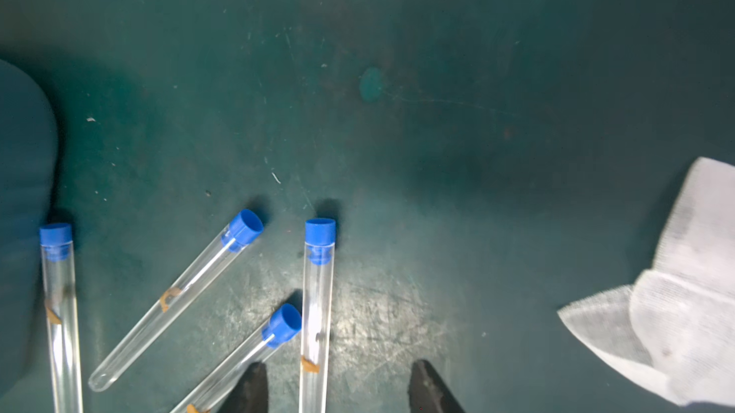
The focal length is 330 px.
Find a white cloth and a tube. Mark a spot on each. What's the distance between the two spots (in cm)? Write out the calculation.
White cloth: pixel (698, 333), depth ~ 14.0 cm
Tube: pixel (244, 227), depth ~ 18.0 cm
Offset across the image ~ 20.5 cm
Depth offset = 18.0 - 14.0 = 4.0 cm
Total distance = sqrt(offset across the image**2 + depth offset**2) = sqrt(20.5**2 + 4.0**2) = 20.9 cm
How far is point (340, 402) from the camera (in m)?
0.189
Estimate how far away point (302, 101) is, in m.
0.176
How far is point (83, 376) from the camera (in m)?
0.236
